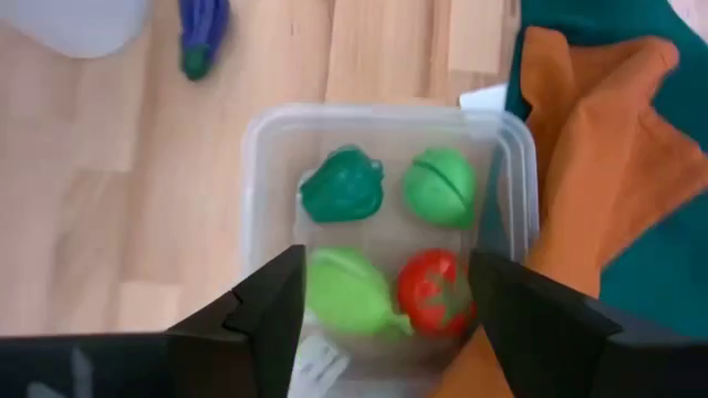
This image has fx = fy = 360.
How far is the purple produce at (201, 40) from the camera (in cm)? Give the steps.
Actual size ≈ 2.7 cm
Opposite edges: (180, 40), (221, 40)
Apparent size = 221 - 180 = 41 px
Depth = focal length * actual size / apparent size = 360 * 2.7 / 41 = 23.7 cm
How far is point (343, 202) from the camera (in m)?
0.228
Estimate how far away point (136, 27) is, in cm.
27.2
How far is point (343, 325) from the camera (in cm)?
21.9
